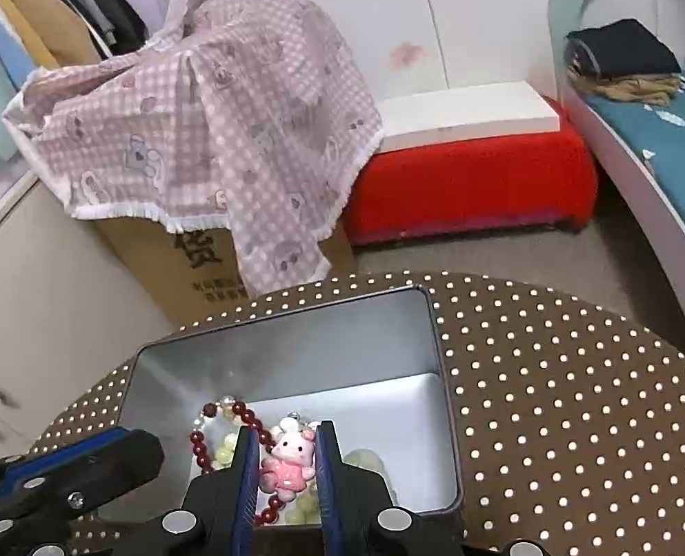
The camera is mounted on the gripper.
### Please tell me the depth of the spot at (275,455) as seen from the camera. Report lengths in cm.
Around 12.2 centimetres.

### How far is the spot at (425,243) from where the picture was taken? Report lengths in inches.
53.4 inches, roughly.

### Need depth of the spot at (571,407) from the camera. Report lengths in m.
0.184 metres.

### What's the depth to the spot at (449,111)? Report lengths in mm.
Its depth is about 1168 millimetres.

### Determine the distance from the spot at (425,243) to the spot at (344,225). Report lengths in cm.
Around 27.2 centimetres.

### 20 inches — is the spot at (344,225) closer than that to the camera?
no

